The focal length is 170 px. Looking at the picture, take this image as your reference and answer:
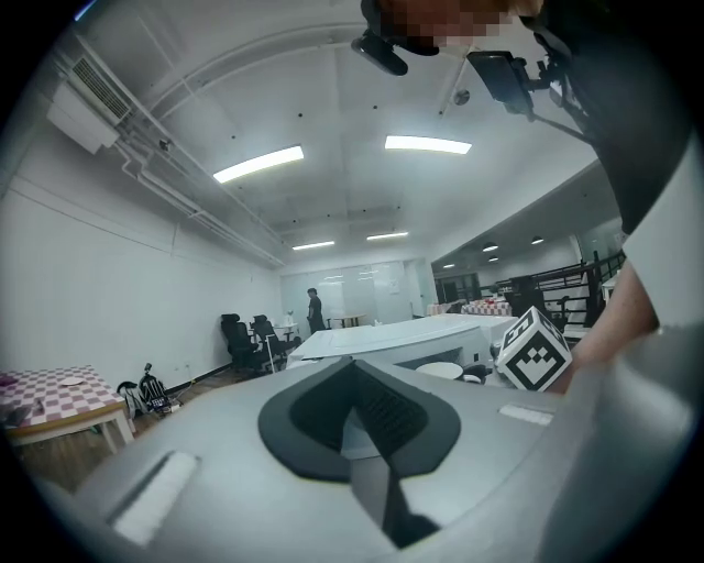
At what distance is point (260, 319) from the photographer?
331.2 centimetres

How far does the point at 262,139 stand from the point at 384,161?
7.728ft

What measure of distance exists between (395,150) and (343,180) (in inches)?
52.60

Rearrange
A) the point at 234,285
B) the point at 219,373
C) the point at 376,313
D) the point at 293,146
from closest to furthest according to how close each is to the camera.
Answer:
the point at 293,146
the point at 219,373
the point at 234,285
the point at 376,313

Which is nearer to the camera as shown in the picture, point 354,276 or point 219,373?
point 219,373

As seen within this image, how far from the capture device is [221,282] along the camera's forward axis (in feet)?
10.52

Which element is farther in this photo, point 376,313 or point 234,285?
point 376,313

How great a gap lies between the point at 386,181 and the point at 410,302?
4.22 m

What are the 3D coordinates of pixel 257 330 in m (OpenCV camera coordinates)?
(-1.960, 1.069, 3.115)

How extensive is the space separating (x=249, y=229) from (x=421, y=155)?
480.2 centimetres

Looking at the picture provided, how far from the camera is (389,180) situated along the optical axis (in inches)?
144.08

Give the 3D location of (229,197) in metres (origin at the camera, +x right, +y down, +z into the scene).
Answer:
(-2.802, -1.879, 3.060)

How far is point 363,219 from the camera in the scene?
5.39m

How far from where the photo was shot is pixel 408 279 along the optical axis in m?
6.04

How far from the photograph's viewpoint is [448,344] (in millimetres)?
298

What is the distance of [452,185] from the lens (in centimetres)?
375.8

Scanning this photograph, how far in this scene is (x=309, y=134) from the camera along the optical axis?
218.3cm

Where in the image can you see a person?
(315,309)
